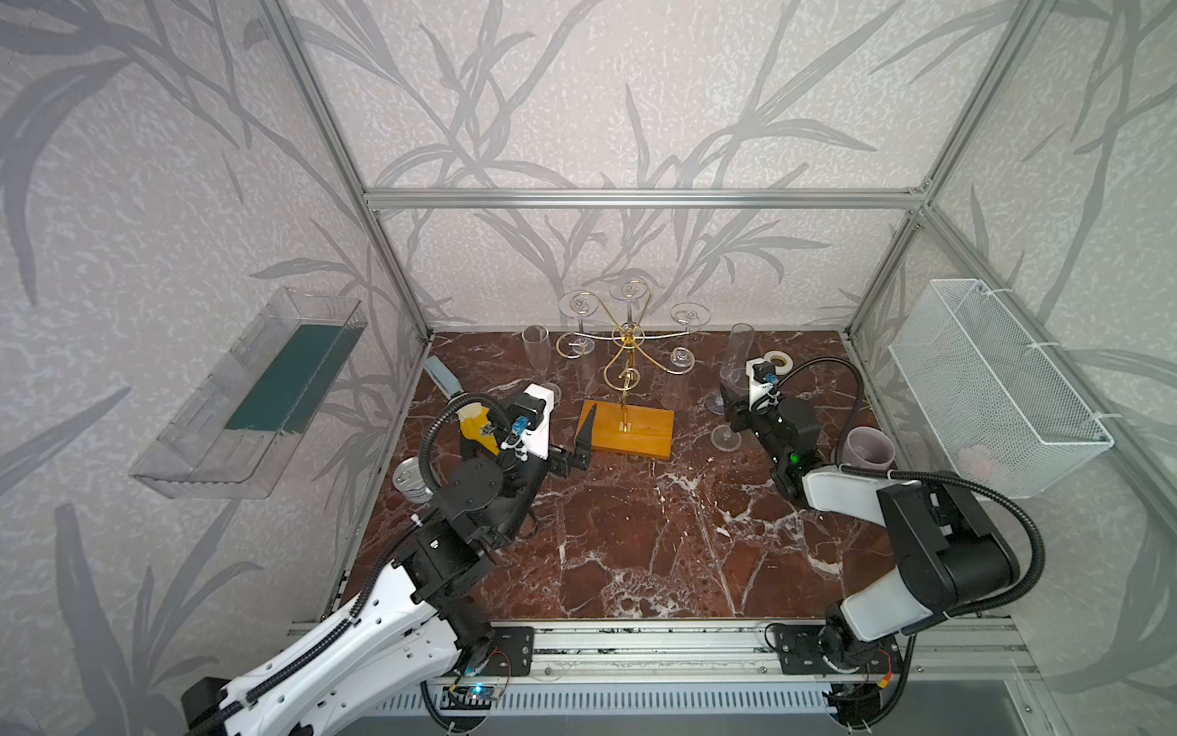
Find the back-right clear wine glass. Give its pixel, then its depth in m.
(690, 316), 0.802 m
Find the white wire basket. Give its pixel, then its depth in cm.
(1025, 427), 61.6 cm
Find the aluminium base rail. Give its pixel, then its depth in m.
(612, 651), 0.767 m
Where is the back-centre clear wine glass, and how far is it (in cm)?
(632, 291), 82.6 cm
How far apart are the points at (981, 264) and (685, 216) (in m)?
0.576
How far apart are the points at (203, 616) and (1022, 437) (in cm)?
115.2
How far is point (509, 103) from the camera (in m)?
0.845
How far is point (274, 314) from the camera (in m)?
0.749
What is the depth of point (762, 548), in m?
0.866
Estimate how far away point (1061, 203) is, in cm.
70.0
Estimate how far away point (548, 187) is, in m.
0.972
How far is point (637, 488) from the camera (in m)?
0.943
